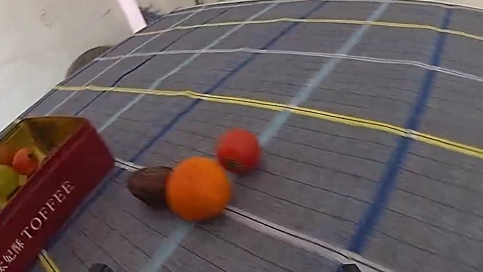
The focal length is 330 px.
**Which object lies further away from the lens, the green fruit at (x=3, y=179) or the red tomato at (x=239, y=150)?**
The green fruit.

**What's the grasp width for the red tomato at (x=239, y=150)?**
3.1 cm.

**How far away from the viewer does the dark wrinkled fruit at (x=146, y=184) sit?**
22.2 cm.

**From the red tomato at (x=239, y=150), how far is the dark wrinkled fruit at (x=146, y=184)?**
6.7 cm.

